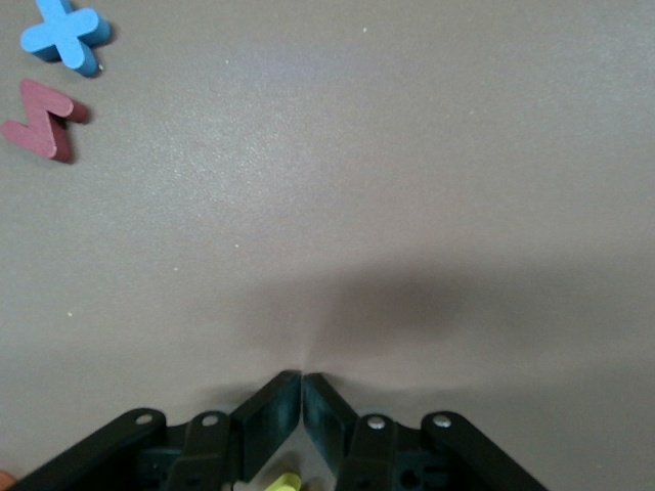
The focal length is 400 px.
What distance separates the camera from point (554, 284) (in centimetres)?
14.7

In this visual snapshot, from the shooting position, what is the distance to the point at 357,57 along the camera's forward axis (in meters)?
0.146

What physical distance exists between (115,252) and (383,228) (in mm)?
105

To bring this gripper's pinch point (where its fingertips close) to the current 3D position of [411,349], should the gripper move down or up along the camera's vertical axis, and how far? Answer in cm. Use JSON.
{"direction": "up", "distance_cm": 2.1}

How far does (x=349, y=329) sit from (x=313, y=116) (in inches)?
3.23

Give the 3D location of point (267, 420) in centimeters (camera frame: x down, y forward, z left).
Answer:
(5.3, 12.1, 1.9)

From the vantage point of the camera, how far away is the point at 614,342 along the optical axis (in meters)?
0.147

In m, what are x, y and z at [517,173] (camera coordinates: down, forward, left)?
(-0.027, 0.145, -0.069)

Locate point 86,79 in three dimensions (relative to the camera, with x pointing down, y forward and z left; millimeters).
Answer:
(-65, 151, 94)

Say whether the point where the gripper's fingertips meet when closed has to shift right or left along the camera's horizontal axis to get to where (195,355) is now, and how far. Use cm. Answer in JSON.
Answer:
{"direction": "left", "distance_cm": 4.2}

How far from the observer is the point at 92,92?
0.497ft

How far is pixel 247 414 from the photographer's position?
0.117 metres

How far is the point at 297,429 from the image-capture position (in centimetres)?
15.7

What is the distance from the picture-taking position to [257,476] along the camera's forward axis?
8.9cm

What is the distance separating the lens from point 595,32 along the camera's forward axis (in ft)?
0.462

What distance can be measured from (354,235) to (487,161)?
0.056 m

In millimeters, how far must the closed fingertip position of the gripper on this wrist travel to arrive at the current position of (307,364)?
17

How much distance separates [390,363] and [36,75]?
17.7 cm

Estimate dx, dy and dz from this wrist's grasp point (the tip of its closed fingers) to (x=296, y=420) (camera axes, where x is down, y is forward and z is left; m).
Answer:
(0.006, -0.014, 0.002)

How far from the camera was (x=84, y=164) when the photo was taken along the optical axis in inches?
6.04

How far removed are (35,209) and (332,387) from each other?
13.5 centimetres
